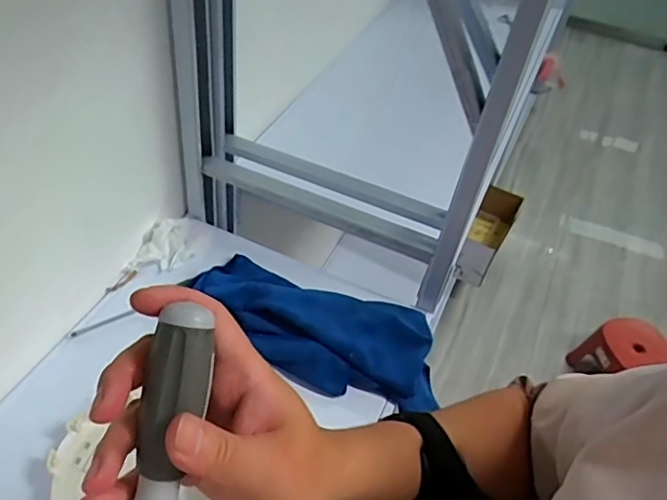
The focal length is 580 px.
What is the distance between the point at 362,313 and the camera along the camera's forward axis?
29.21 inches

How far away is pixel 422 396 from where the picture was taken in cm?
71.4

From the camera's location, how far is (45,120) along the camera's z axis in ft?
2.104

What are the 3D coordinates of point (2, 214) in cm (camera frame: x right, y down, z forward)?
(-39.7, -4.3, 66.9)

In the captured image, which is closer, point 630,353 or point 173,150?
point 173,150

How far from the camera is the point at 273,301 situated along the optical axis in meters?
0.725

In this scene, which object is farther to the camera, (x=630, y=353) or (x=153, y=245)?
(x=630, y=353)

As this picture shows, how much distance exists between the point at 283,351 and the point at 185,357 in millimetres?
436

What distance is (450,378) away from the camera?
208.2cm

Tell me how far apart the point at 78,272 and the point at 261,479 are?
22.54 inches

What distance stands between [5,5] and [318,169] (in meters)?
0.454

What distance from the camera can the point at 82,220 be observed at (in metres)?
0.730

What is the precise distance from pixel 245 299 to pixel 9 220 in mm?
302

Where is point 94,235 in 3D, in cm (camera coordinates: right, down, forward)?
(-31.9, -1.9, 75.2)

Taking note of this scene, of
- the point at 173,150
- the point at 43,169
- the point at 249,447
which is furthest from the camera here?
the point at 173,150

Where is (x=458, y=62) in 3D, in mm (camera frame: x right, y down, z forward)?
(125, -189, 594)

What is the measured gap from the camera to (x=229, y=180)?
34.15 inches

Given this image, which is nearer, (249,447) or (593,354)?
(249,447)

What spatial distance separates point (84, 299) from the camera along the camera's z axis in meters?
0.758

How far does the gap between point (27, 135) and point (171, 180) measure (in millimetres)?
241

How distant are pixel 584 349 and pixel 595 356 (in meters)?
0.054

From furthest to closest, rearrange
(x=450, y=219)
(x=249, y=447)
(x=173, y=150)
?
(x=173, y=150) > (x=450, y=219) > (x=249, y=447)

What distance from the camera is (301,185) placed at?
0.850m
